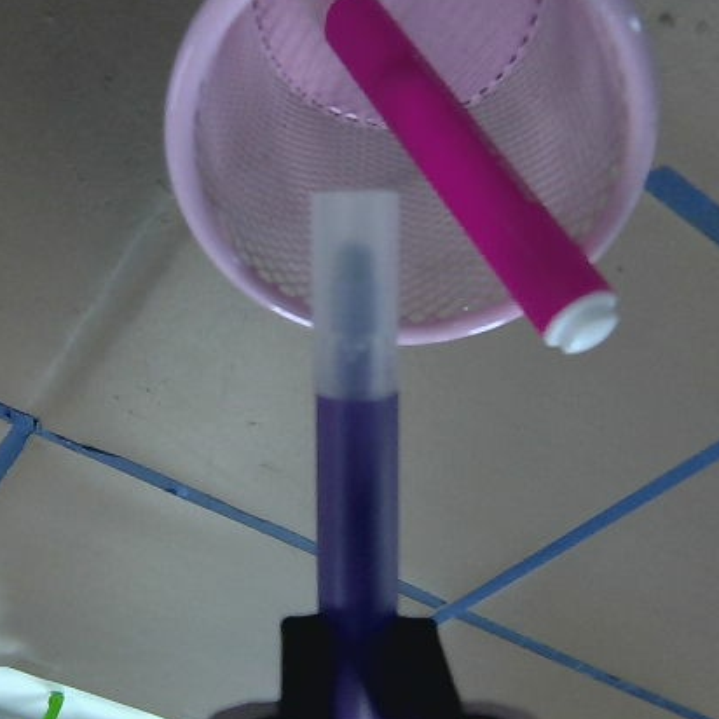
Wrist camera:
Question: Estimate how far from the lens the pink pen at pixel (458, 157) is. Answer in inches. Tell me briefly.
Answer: Close to 6.5 inches.

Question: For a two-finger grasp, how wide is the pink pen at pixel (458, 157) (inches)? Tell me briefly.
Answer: Probably around 0.6 inches.

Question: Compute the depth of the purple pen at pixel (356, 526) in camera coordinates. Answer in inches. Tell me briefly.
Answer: 5.7 inches from the camera.

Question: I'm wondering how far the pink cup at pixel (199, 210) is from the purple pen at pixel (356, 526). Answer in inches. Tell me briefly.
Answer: About 2.8 inches apart.

